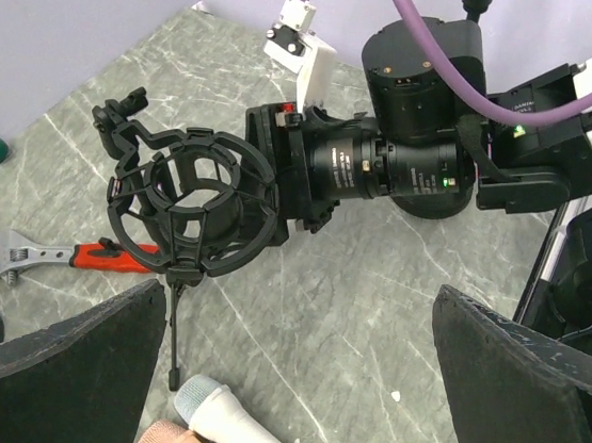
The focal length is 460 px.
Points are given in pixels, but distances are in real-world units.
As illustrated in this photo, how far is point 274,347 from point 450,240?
244mm

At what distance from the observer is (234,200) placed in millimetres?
291

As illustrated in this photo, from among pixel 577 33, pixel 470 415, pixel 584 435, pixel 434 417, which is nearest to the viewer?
pixel 584 435

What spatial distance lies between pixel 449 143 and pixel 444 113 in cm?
2.7

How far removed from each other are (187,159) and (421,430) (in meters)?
0.33

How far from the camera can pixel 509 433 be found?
0.291ft

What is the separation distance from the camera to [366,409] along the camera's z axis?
44.0cm

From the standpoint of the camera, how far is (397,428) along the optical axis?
1.405 feet

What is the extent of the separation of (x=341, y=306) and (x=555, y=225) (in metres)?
0.28

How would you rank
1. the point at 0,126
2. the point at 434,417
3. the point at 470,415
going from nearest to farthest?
1. the point at 470,415
2. the point at 434,417
3. the point at 0,126

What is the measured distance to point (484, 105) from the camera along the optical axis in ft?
0.83

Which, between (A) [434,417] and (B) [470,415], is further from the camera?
(A) [434,417]

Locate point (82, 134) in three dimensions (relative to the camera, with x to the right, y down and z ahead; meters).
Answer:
(-0.306, -0.124, 0.678)

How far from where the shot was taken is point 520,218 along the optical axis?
0.56 meters

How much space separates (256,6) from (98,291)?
0.55 meters

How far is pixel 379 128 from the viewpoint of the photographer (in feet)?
1.06

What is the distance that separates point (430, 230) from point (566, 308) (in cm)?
17.2

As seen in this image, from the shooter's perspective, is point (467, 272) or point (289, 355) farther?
point (467, 272)

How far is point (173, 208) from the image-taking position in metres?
0.28

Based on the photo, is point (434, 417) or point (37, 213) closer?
point (434, 417)

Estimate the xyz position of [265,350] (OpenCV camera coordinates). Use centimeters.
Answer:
(-3.2, 13.6, 48.0)

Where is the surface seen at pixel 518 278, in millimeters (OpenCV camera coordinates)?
(254, 65, 510)

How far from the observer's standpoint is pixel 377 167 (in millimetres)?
321
